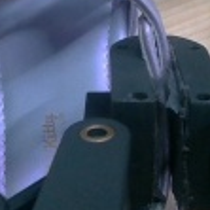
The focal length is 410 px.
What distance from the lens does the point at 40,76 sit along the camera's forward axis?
12.7 cm

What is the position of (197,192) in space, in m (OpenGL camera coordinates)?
(0.019, -0.018, -0.085)

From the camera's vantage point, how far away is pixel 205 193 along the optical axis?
0.277ft

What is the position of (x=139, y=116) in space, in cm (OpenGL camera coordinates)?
(0.7, -0.2, -8.4)

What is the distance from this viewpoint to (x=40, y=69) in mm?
128

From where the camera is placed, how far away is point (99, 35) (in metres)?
0.133

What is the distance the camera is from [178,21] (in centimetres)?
27.2

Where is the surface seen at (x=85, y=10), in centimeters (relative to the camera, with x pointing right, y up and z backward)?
(-0.6, 3.1, -13.1)

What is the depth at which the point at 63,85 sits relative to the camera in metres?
0.126

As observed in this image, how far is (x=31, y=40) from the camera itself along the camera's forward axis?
0.129m

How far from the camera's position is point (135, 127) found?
8.4 centimetres

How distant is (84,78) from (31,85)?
1.6 centimetres

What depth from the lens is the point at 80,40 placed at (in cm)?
13.1
